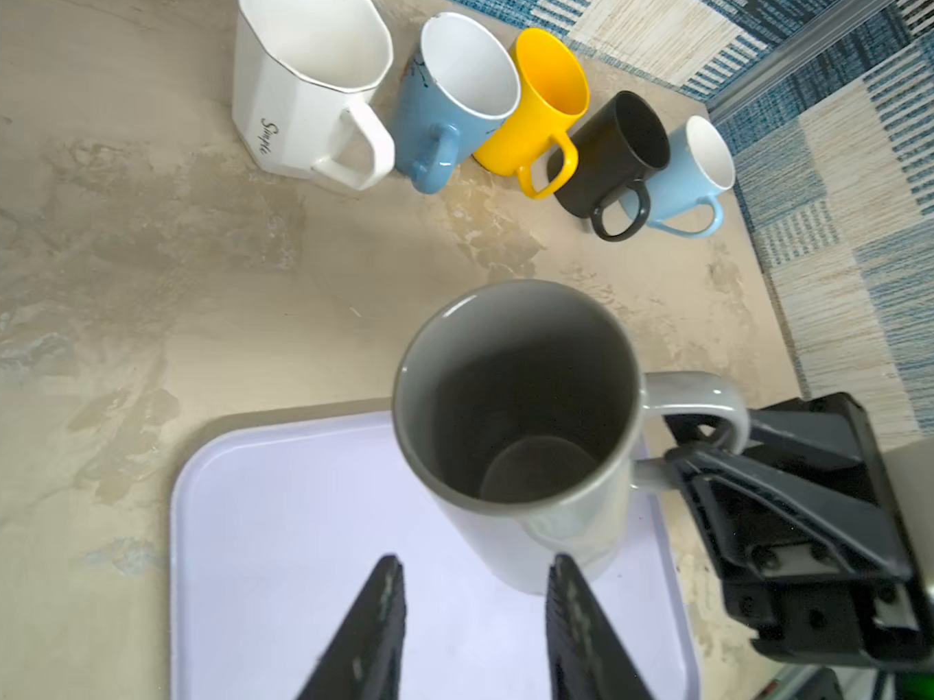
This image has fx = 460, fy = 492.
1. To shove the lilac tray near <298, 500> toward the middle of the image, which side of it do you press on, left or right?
Left.
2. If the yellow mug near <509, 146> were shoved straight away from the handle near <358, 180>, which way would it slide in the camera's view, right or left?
Right.
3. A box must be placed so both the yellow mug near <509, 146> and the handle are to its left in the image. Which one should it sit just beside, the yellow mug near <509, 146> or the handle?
The yellow mug.
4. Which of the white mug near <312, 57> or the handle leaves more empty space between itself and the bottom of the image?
The white mug.
